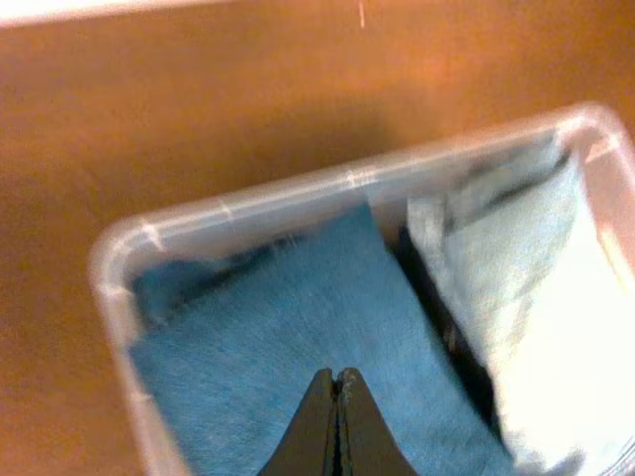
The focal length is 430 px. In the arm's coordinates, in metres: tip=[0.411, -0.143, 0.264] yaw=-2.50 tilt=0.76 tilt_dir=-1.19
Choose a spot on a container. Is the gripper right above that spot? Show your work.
Container: at (211, 229)
Spot straight below the gripper: (271, 369)
Error right in the image ≈ -0.041 m
Error up in the image ≈ 0.078 m
Image right, in the arm's axes = (cos(yaw), sin(yaw)) = (cos(-2.50), sin(-2.50)) = (-0.801, -0.598)
Image up, in the arm's axes = (-sin(yaw), cos(yaw)) = (0.598, -0.801)
Move = error right × image right + error up × image up = -0.041 × (-0.801, -0.598) + 0.078 × (0.598, -0.801) = (0.079, -0.038) m
Target = tip + move = (0.411, -0.143) + (0.079, -0.038) = (0.490, -0.181) m
Length of the move = √(0.079² + (-0.038)²) = 0.088 m
Lined up (within 0.02 m)? 0.088 ≥ 0.02, so no
